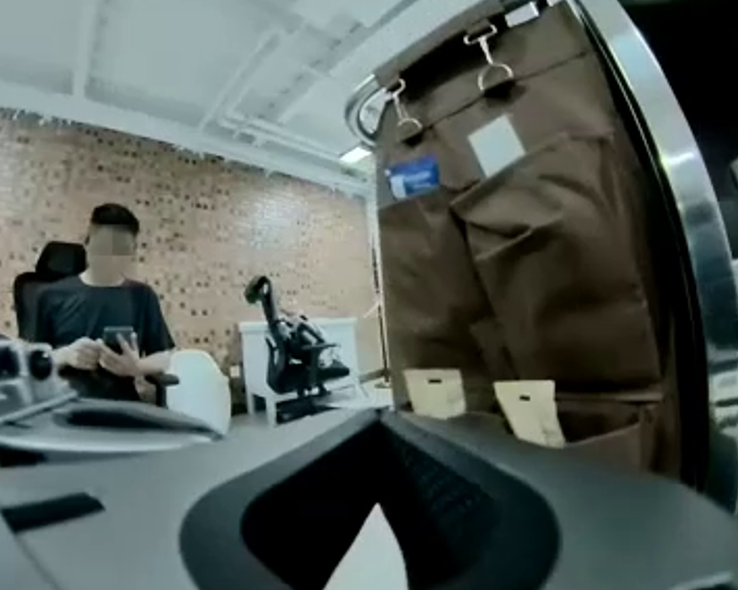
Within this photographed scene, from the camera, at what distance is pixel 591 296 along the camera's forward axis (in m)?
0.174

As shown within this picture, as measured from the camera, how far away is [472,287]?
23.8cm

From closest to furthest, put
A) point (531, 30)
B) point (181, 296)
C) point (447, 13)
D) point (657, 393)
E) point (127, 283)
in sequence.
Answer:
point (657, 393) < point (531, 30) < point (127, 283) < point (447, 13) < point (181, 296)

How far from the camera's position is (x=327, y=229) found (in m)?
3.434

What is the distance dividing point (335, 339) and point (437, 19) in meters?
2.666

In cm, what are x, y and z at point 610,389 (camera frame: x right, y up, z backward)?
(17.1, -7.3, -19.2)

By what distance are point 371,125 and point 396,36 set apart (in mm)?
2103

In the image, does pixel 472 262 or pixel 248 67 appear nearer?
pixel 472 262

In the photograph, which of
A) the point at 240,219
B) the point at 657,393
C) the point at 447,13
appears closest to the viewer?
the point at 657,393

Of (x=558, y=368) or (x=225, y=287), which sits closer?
(x=558, y=368)

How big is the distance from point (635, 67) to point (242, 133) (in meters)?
3.186

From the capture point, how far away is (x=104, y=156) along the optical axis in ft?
6.398

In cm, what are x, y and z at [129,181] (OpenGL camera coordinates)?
(-195.3, 85.6, -209.8)

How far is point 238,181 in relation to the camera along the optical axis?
9.042 feet

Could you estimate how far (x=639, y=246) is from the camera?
6.22 inches

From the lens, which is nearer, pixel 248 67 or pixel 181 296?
pixel 248 67

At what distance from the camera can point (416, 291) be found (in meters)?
0.283

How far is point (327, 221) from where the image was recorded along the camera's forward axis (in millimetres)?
3443

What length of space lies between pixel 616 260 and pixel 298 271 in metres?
3.109

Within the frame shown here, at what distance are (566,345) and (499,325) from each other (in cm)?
5.3

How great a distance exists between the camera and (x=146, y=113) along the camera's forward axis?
213.2cm

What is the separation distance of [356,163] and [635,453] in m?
3.710

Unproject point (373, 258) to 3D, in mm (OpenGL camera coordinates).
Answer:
(50, 444, -3835)
